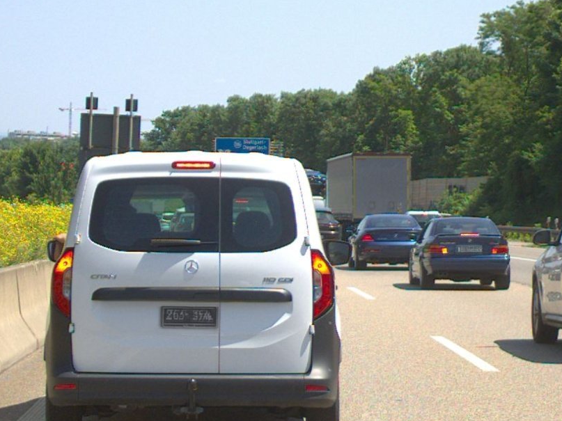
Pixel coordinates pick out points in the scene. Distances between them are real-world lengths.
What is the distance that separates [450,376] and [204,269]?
25.0 feet

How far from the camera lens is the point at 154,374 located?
13.6m

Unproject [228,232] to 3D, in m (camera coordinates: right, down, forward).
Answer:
(-0.30, 0.12, 13.59)

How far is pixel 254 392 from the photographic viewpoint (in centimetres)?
1351

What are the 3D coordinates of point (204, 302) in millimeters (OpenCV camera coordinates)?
(-434, 517, 13528)

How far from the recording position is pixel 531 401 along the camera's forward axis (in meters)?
18.2

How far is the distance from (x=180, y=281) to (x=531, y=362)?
988cm

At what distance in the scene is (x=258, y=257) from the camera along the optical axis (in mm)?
13580

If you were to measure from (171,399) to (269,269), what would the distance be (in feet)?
3.06

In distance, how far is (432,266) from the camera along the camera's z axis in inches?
1864

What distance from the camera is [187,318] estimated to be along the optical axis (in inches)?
535

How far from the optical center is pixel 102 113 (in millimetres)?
71937

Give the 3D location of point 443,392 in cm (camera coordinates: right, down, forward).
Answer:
(130, 145, 1910)

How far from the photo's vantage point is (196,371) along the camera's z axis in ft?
44.6

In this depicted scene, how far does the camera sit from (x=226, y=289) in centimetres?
1360
